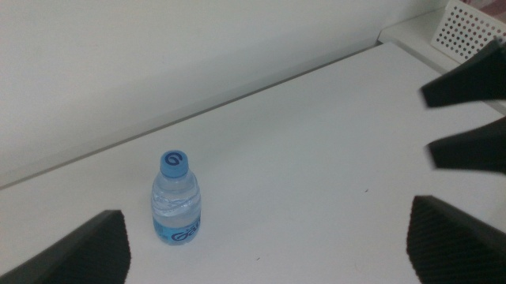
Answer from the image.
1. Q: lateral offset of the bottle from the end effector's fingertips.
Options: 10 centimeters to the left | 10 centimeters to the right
10 centimeters to the left
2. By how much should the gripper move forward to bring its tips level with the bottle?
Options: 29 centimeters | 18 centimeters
29 centimeters
